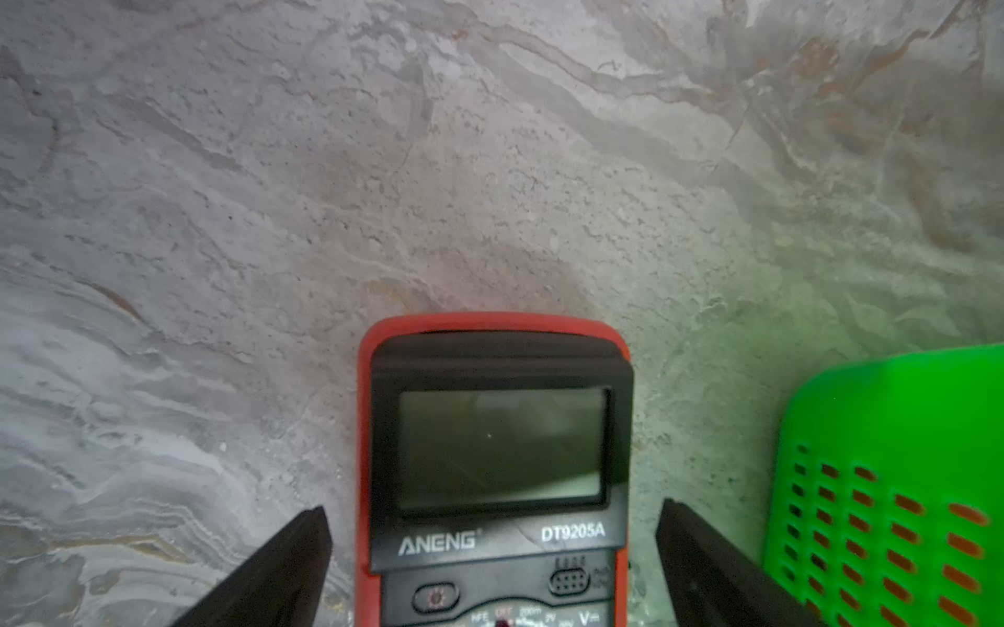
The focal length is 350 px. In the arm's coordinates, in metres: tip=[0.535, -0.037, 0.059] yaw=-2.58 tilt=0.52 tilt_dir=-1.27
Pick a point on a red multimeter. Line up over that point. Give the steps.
Red multimeter: at (496, 451)
Where the gripper would land: (489, 507)
Error right in the picture ≈ 0.002 m
Error up in the picture ≈ 0.015 m
Picture right, in the arm's axes = (cos(yaw), sin(yaw)) = (cos(-2.58), sin(-2.58)) = (-0.846, -0.533)
Picture up, in the arm's axes = (-sin(yaw), cos(yaw)) = (0.533, -0.846)
Move = error right × picture right + error up × picture up = 0.002 × (-0.846, -0.533) + 0.015 × (0.533, -0.846) = (0.006, -0.014) m
Goal = tip + move = (0.535, -0.037) + (0.006, -0.014) = (0.541, -0.051) m
Distance to move = √(0.006² + (-0.014)²) = 0.015 m
Lined up already (within 0.02 m)? 0.015 < 0.02, so yes
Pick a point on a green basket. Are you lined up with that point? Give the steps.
Green basket: at (897, 413)
Where the gripper would land: (489, 507)
Error right in the picture ≈ 0.121 m
Error up in the picture ≈ 0.025 m
Picture right, in the arm's axes = (cos(yaw), sin(yaw)) = (cos(-2.58), sin(-2.58)) = (-0.846, -0.533)
Picture up, in the arm's axes = (-sin(yaw), cos(yaw)) = (0.533, -0.846)
Move = error right × picture right + error up × picture up = 0.121 × (-0.846, -0.533) + 0.025 × (0.533, -0.846) = (-0.089, -0.086) m
Goal = tip + move = (0.535, -0.037) + (-0.089, -0.086) = (0.446, -0.123) m
Distance to move = √((-0.089)² + (-0.086)²) = 0.124 m
Lined up (within 0.02 m)? 0.124 ≥ 0.02, so no
